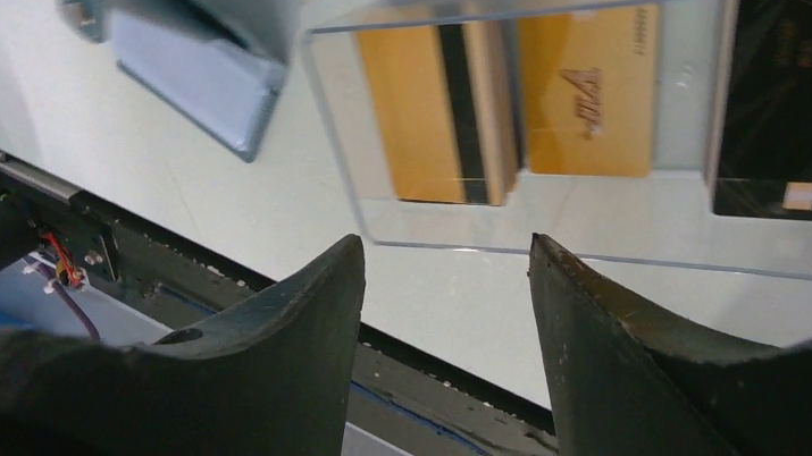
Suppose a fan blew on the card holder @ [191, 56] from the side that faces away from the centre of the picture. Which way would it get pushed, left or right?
right
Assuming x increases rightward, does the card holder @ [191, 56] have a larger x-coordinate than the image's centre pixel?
no
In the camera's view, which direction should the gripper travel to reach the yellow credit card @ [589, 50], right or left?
right
